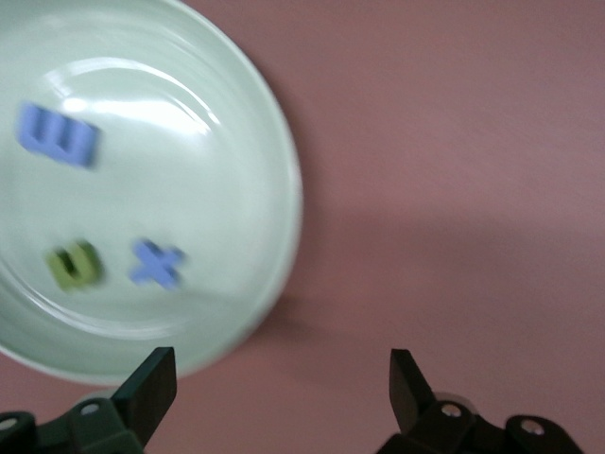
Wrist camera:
The range from the camera to pixel 492,141 is 20 centimeters.
Along the camera's viewing axis, pixel 346,301 is 22 centimeters out.
The camera sees pixel 362,311 at a depth of 22 centimeters.
The depth of pixel 60,93 is 19 centimeters.
The distance of pixel 576,285 from pixel 60,93 is about 31 centimeters.
A straight line from pixel 362,311 to pixel 159,221 would be 13 centimeters long.
